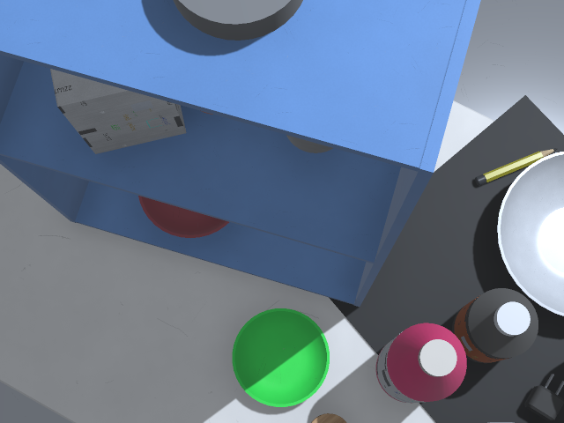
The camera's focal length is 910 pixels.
> Which has the lower depth value, the spot at (163, 164) or the plug near (545, 401)?
The spot at (163, 164).
> Which has the lower depth value, the bottle near (496, 326) or the pencil near (512, 166)?
The bottle.
> Which has the lower depth value, the spot at (560, 313) or the spot at (274, 85)?
The spot at (274, 85).
> Which has the lower depth value, the spot at (291, 349) or the spot at (300, 125)?
The spot at (300, 125).
